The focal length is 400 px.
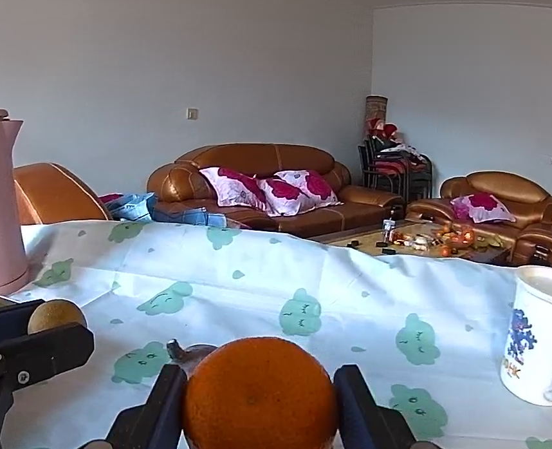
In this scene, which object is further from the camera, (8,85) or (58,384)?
(8,85)

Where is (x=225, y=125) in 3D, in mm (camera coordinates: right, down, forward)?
(-417, -837, 3255)

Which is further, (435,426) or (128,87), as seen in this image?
(128,87)

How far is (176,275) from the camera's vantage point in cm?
44.7

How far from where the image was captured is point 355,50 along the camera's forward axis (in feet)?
14.295

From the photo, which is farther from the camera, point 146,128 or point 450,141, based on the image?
point 450,141

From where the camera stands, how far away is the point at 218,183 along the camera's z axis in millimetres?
2642

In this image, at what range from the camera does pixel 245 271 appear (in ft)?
1.449

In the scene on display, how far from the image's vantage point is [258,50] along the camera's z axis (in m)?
3.371

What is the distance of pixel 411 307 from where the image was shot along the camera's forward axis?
38.2 cm

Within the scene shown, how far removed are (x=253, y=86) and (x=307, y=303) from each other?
129.24 inches

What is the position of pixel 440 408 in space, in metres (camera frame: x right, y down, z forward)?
(0.126, 0.134, 0.256)

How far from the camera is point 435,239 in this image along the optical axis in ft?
6.524

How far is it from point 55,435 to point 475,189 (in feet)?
12.961

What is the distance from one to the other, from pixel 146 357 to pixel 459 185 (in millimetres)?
3899

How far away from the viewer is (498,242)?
7.626 ft

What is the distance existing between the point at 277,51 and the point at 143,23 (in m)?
1.383
